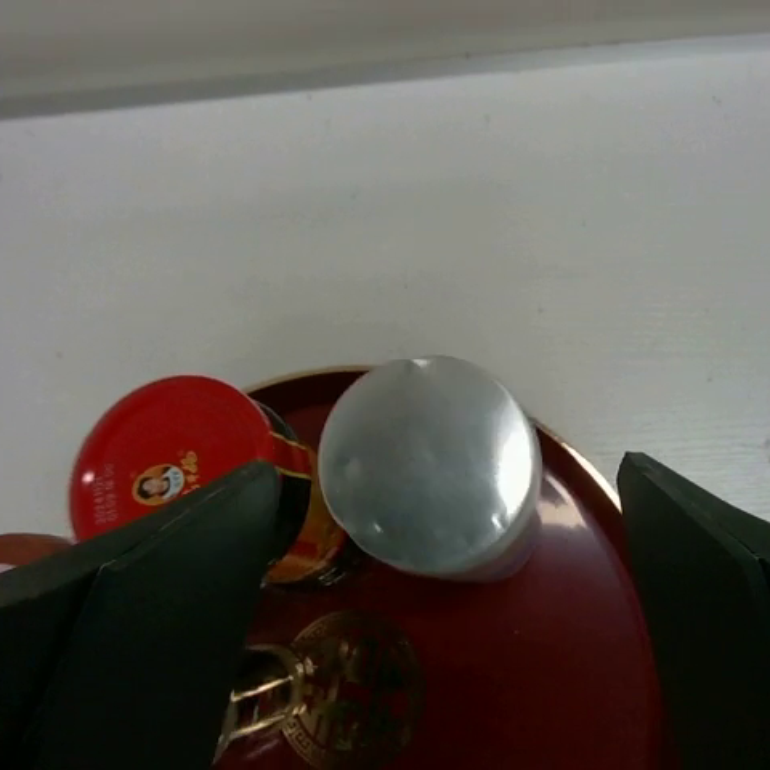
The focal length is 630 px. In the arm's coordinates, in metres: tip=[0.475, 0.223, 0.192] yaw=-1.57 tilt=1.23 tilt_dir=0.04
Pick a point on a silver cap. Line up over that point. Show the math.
Silver cap: pixel (430, 466)
Spot straight below the gripper: (454, 482)
Offset right in the picture ~ -0.006 m
Offset up in the picture ~ 0.004 m
Picture right, in the arm's axes = (cos(yaw), sin(yaw)) = (cos(-1.57), sin(-1.57)) = (0.001, -1.000)
Picture up, in the arm's axes = (-sin(yaw), cos(yaw)) = (1.000, 0.001)
Move = offset right * picture right + offset up * picture up = -0.006 * (0.001, -1.000) + 0.004 * (1.000, 0.001) = (0.004, 0.006) m
New position = tip + move = (0.475, 0.223) + (0.004, 0.006) = (0.479, 0.229) m
Distance to move = sqrt(0.004**2 + 0.006**2) = 0.007 m
Lined up already (within 0.02 m)? 0.007 < 0.02, so yes
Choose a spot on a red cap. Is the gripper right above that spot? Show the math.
Red cap: pixel (167, 456)
Spot straight below the gripper: (454, 482)
Offset right in the picture ~ -0.089 m
Offset up in the picture ~ 0.013 m
Picture right, in the arm's axes = (cos(yaw), sin(yaw)) = (cos(-1.57), sin(-1.57)) = (0.001, -1.000)
Picture up, in the arm's axes = (-sin(yaw), cos(yaw)) = (1.000, 0.001)
Move = offset right * picture right + offset up * picture up = -0.089 * (0.001, -1.000) + 0.013 * (1.000, 0.001) = (0.013, 0.089) m
New position = tip + move = (0.475, 0.223) + (0.013, 0.089) = (0.488, 0.312) m
Distance to move = sqrt(0.013**2 + 0.089**2) = 0.090 m
Lined up (within 0.02 m)? 0.090 >= 0.02, so no
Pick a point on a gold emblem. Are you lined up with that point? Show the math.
Gold emblem: pixel (329, 690)
Spot straight below the gripper: (454, 482)
Offset right in the picture ~ -0.080 m
Offset up in the picture ~ -0.063 m
Picture right, in the arm's axes = (cos(yaw), sin(yaw)) = (cos(-1.57), sin(-1.57)) = (0.001, -1.000)
Picture up, in the arm's axes = (-sin(yaw), cos(yaw)) = (1.000, 0.001)
Move = offset right * picture right + offset up * picture up = -0.080 * (0.001, -1.000) + (-0.063) * (1.000, 0.001) = (-0.063, 0.080) m
New position = tip + move = (0.475, 0.223) + (-0.063, 0.080) = (0.412, 0.303) m
Distance to move = sqrt((-0.063)**2 + 0.080**2) = 0.102 m
Lined up (within 0.02 m)? 0.102 >= 0.02, so no
